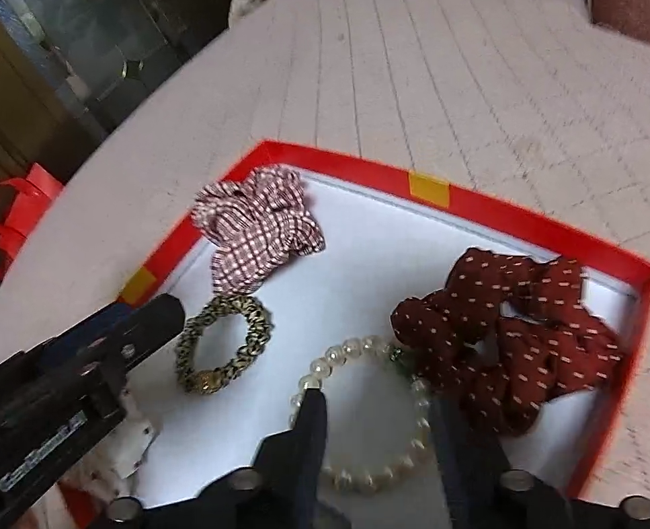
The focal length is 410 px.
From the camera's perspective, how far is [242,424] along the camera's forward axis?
19.1cm

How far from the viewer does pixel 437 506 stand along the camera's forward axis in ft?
0.47

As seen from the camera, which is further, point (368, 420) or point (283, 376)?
point (283, 376)

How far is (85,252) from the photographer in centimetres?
37.3

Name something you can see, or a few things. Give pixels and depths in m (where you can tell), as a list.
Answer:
- dark red dotted scrunchie [511,334]: 0.141 m
- pearl bracelet [363,415]

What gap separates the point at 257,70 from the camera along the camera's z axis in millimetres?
450

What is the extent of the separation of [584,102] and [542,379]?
234mm

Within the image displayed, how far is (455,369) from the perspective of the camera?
0.15 metres

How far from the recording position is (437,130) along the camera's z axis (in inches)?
10.93

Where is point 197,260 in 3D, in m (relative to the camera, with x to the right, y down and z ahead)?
(-0.088, -0.004, 0.274)

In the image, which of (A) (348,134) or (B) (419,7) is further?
(B) (419,7)

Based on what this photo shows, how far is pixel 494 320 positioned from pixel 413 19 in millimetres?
373

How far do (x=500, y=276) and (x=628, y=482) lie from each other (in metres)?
0.11

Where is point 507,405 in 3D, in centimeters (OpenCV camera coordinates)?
(6.5, 5.1, 13.2)

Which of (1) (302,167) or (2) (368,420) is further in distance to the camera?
(1) (302,167)

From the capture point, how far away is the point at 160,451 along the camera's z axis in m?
0.20

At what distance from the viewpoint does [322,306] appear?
216mm

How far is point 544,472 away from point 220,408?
0.16 metres
